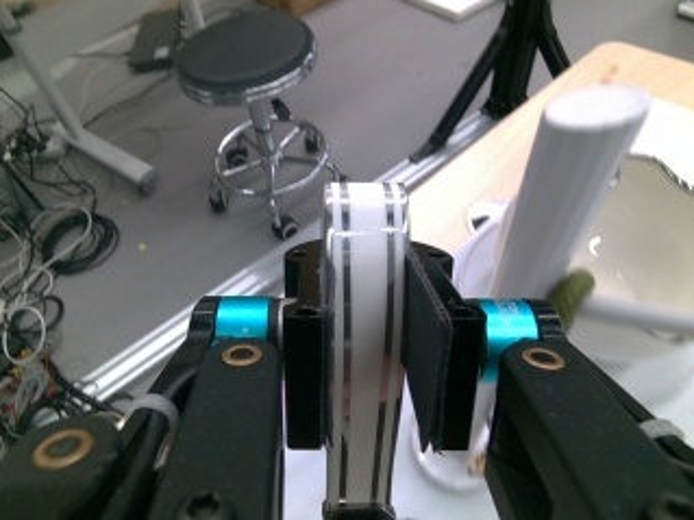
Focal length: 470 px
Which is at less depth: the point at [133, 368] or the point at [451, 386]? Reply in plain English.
The point at [133, 368] and the point at [451, 386] differ in depth, and the closer of them is the point at [451, 386].
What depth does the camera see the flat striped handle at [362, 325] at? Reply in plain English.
The flat striped handle at [362, 325] lies at roughly 8.6 centimeters from the camera.
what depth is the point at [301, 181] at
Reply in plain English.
The distance between the lens and the point at [301, 181] is 120.1 centimeters.
